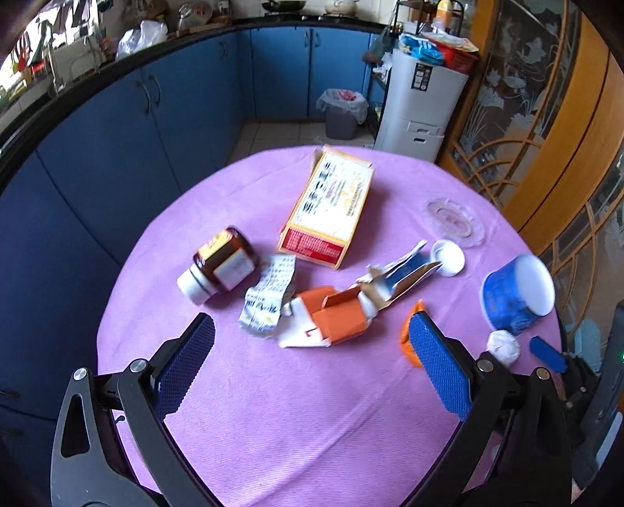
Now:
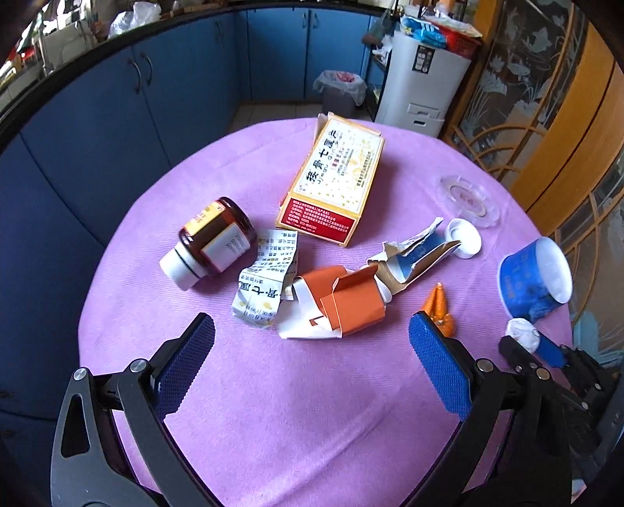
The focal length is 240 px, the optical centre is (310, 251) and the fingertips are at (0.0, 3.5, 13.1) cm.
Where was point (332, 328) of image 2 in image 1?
[322, 338]
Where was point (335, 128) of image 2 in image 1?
[330, 160]
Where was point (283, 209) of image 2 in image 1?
[282, 237]
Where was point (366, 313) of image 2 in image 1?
[350, 327]
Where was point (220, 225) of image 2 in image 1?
[228, 251]
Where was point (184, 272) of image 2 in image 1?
[197, 290]
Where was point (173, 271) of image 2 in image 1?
[188, 289]
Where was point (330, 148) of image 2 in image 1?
[324, 180]
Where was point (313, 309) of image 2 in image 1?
[307, 322]
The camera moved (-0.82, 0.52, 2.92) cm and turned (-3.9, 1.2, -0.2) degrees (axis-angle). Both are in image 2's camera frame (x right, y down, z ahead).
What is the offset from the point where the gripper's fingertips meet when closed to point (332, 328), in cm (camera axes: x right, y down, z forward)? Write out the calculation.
In image 1: (322, 338)
Lens distortion: small
Without the rotation = (322, 338) rotated by (3.9, -1.2, 0.2) degrees = (316, 320)
Disparity in x = 316 - 332 = -16 px
Pixels from centre = 316 - 310 = 6 px
Depth = (focal length · move right - pixels from centre · move ahead) / disparity = (240 · (-0.82) - 6 · 2.92) / (-16) = (-196.8 - 17.52) / (-16) = -214.32 / (-16) = 13.4 cm
Right of the camera ≈ 1.3 cm
Down from the camera ≈ 4.5 cm
Offset = (right, down, depth) - fingertips = (1.3, 4.5, 13.4) - (0.0, 3.5, 13.1) = (1.3, 1.0, 0.3) cm
Would the fingertips close on that exact spot? maybe
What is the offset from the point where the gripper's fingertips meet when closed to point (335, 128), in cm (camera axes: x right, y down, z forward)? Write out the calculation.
In image 1: (330, 160)
Lens distortion: too large to triangulate
Depth ≈ 20.7 cm
Right of the camera ≈ 2.4 cm
Down from the camera ≈ -11.7 cm
Offset = (right, down, depth) - fingertips = (2.4, -11.7, 20.7) - (0.0, 3.5, 13.1) = (2.4, -15.2, 7.6) cm
Would the fingertips close on that exact spot? no
